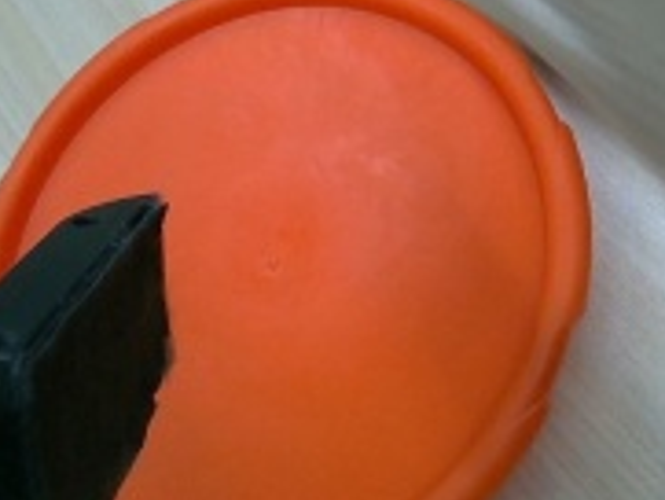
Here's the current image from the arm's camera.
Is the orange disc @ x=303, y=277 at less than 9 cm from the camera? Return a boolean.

false

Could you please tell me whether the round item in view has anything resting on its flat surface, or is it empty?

It appears empty.

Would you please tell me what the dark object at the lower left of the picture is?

It is a black, blocky piece that appears to be a finger of the gripper holding the camera.

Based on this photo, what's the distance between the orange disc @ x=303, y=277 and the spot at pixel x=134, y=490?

5.9 cm

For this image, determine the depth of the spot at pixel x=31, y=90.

24.8 cm

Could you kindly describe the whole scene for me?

A round orange item with a raised rim, resembling a lid or shallow dish, fills most of the view. It rests on a pale surface with a light wood-like grain, and a black gripper part reaches in from the left. The image is rather soft and blurry.

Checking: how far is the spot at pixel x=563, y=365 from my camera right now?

16.7 cm

